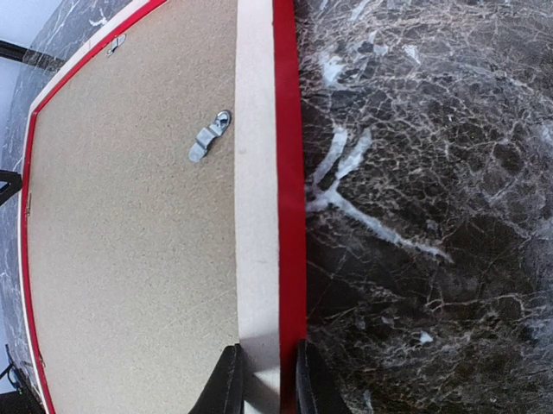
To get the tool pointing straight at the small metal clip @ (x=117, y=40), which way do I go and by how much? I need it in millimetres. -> left 109 mm and up 122 mm
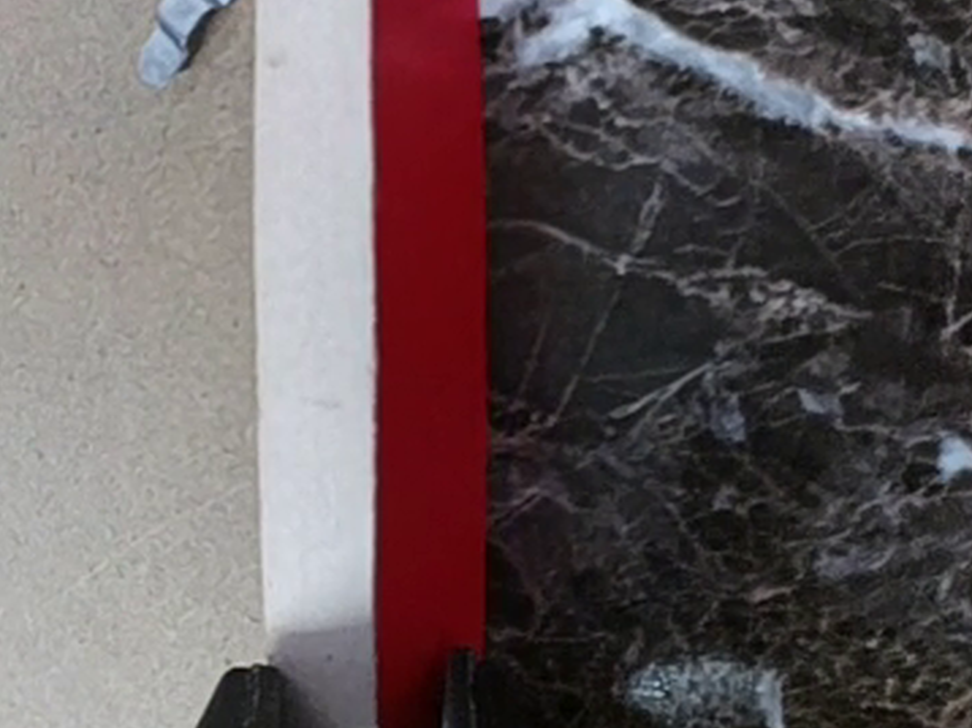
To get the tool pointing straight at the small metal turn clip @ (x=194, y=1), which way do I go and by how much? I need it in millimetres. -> left 23 mm and up 63 mm
